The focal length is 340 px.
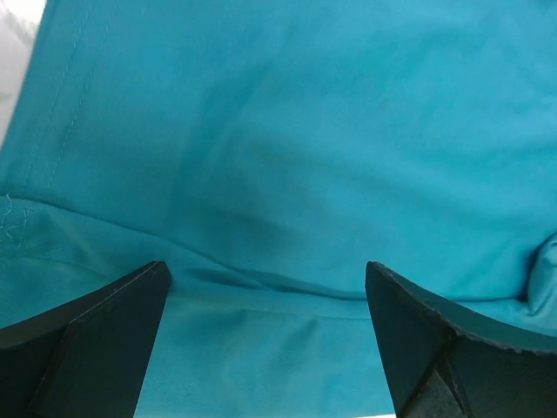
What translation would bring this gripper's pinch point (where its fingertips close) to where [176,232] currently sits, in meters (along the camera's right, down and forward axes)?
(-0.043, -0.014, 0.013)

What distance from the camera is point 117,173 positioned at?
145 millimetres

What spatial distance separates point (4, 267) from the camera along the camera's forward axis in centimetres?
13.8

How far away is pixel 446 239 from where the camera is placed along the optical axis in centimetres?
22.9

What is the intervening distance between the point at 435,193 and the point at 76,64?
0.201 metres

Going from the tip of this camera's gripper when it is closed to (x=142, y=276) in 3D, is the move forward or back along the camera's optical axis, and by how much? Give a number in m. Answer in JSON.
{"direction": "back", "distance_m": 0.028}

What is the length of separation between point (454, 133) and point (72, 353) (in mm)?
217

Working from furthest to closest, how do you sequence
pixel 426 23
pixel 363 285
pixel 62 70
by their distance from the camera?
1. pixel 363 285
2. pixel 426 23
3. pixel 62 70

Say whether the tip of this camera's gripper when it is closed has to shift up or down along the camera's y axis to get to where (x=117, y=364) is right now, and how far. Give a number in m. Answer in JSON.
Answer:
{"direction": "down", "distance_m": 0.021}

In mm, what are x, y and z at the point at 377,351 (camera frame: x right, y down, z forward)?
(65, 97, 236)

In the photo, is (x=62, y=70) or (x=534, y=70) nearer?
(x=62, y=70)

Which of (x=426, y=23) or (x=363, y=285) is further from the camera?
(x=363, y=285)

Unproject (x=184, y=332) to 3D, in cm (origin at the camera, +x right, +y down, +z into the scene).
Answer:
(-5.3, 6.3, 17.8)

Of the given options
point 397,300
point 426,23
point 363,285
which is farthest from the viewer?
point 363,285

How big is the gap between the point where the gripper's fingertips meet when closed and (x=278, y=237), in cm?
3.6

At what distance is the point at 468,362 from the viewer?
0.067m

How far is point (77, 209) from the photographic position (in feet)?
0.468

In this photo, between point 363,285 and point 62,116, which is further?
point 363,285

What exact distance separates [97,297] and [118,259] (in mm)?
57

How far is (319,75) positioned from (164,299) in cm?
12.6

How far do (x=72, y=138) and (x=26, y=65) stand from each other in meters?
0.029

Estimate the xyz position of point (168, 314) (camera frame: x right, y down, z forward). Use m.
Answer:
(-0.058, 0.052, 0.171)

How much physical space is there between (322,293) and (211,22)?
0.501ft

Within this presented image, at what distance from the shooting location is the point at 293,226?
0.184 m

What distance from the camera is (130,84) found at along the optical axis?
0.454 feet

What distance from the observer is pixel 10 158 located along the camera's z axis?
0.129m

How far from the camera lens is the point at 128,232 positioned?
0.152 metres
